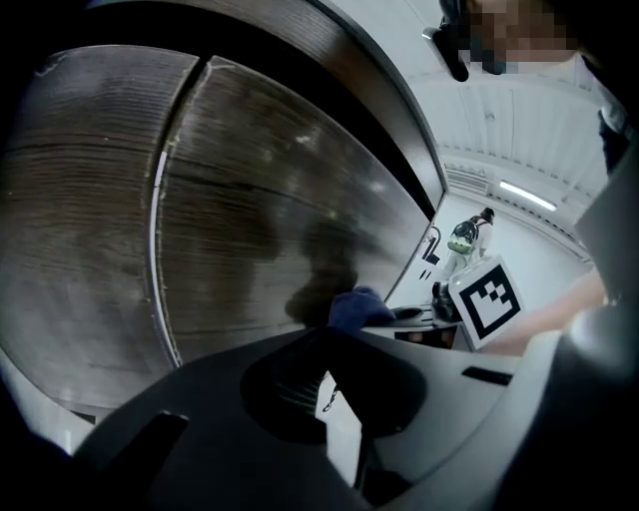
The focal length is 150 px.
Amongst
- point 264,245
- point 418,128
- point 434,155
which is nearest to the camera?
point 264,245

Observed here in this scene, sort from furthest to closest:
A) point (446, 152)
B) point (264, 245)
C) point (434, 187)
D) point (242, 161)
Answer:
1. point (446, 152)
2. point (434, 187)
3. point (264, 245)
4. point (242, 161)

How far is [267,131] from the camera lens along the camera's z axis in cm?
7.1

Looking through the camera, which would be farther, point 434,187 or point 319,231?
point 434,187

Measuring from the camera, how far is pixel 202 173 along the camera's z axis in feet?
0.209

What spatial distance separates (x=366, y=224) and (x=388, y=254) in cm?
8.8

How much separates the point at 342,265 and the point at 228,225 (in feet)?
0.403

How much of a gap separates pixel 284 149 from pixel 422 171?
0.626 feet

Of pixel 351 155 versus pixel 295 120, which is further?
pixel 351 155

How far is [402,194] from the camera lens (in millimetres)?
173

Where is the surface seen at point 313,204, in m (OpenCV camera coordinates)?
(-0.007, -0.039, 0.113)

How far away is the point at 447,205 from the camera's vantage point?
3.136m

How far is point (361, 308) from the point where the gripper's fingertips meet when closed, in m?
0.070

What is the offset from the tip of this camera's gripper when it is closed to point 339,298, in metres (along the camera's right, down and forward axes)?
(0.014, 0.001, 0.070)

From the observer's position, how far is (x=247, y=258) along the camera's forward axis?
10.4cm

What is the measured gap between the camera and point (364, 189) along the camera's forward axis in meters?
0.134

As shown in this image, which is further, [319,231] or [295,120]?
[319,231]

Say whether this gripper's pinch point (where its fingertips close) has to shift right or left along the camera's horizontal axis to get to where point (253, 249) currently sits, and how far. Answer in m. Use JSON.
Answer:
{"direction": "left", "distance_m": 0.058}

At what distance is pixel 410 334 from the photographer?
0.464 feet

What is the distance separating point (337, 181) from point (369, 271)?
142 millimetres

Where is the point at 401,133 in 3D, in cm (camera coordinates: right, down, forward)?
(8.2, -12.5, 11.9)

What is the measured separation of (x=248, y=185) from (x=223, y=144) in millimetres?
28

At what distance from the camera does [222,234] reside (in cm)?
8.6

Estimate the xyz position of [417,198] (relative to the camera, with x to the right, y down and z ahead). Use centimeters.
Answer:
(15.1, -9.0, 20.8)

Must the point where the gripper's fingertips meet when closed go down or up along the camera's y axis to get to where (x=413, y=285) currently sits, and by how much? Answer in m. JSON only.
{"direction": "down", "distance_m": 0.195}

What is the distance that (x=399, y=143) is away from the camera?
0.124 m

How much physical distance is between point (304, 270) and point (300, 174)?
84mm
